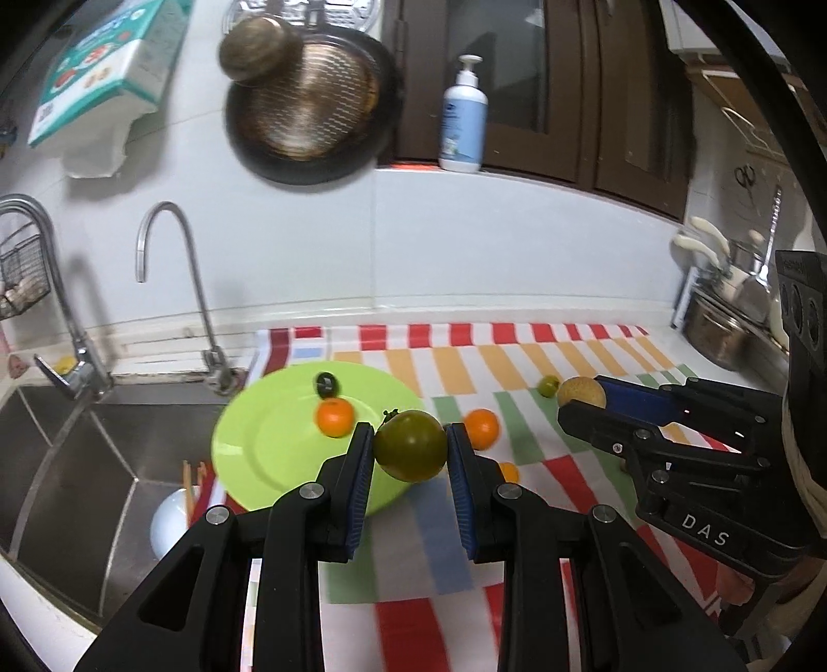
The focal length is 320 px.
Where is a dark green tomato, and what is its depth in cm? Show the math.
Pixel: (411, 445)
Edges: (407, 410), (412, 482)
Size in pixels = √((412 - 407)² + (482 - 410)²) = 72 px
True size ≈ 2.8 cm
Distance from the camera = focal length × true size / size in pixels = 320 × 2.8 / 72 = 12.4 cm
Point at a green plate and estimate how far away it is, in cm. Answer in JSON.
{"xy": [269, 439], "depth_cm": 29.4}
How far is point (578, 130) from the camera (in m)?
0.412
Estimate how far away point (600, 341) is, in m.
0.504
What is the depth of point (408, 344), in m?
0.468
